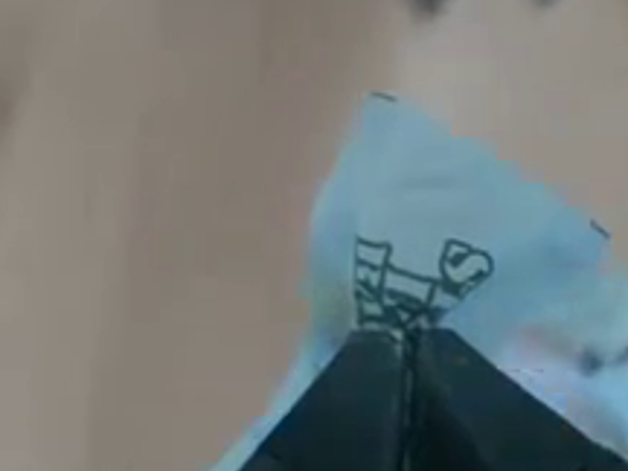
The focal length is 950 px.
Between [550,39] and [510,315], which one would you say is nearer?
[510,315]

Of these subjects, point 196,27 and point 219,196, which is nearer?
point 219,196

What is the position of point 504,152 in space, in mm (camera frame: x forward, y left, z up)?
(325, -66, 29)

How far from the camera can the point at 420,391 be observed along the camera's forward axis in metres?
0.095

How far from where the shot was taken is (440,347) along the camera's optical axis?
100 millimetres

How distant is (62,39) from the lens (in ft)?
1.253

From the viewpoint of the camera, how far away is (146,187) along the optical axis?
323 millimetres

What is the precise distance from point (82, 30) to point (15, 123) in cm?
5.8

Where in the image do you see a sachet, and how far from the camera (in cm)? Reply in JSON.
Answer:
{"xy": [434, 239], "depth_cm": 10.9}

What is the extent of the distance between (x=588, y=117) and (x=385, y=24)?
0.092 meters

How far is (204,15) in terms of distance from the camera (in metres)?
0.386

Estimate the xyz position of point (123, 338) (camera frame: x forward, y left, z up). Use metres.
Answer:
(0.283, 0.058, -0.031)

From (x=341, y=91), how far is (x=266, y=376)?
0.127m

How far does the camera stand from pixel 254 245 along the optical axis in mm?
303

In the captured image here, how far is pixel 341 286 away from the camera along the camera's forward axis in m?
0.111

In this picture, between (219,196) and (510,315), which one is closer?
(510,315)

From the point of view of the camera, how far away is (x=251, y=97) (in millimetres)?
351

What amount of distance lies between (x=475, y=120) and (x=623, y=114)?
2.08 inches
